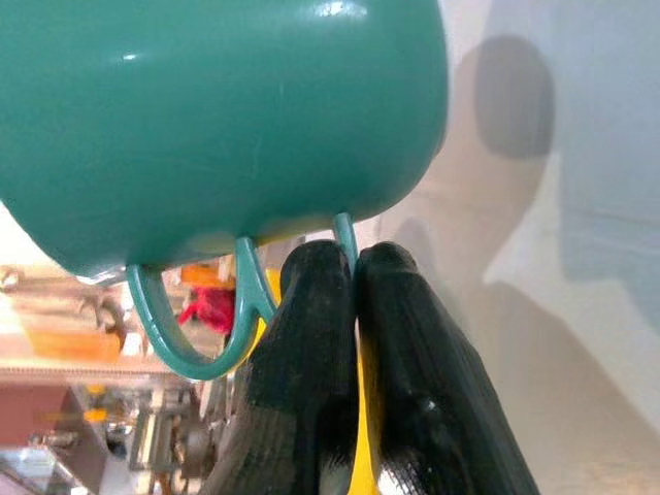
**Camera-to-spot at pixel (241, 83) range, in m?**
0.084

**how far away is the spot at pixel (102, 274) from the camera in this shot
(in m)**
0.107

**How far is the spot at pixel (422, 326) from where the picture was taken, in m?**
0.066

**How far does the spot at pixel (63, 177) lie from the point of view of this shot, in m?**
0.086

**Please compare the spot at pixel (243, 165) and the spot at pixel (278, 363) and say which is nearer to the camera.**
spot at pixel (278, 363)

**What's the z-distance of the spot at pixel (244, 296) from the camera, in m?**
0.109

